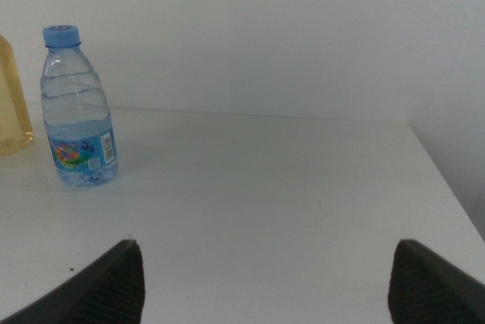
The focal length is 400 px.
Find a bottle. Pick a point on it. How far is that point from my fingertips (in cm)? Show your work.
Where the fingertips would meet: pixel (265, 273), depth ~ 11.9 cm
Bottle: pixel (73, 98), depth ~ 39.9 cm
Ahead = object depth - fingertip depth = 39.9 - 11.9 = 28.0 cm
Right of the fingertips ~ -17.1 cm
Down from the fingertips ~ -9.6 cm
Distance = sqrt(ahead**2 + right**2 + down**2) = sqrt(28.0**2 + (-17.1)**2 + (-9.6)**2) = 34.2 cm
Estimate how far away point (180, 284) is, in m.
0.325
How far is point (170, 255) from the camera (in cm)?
35.5
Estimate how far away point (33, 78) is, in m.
0.626
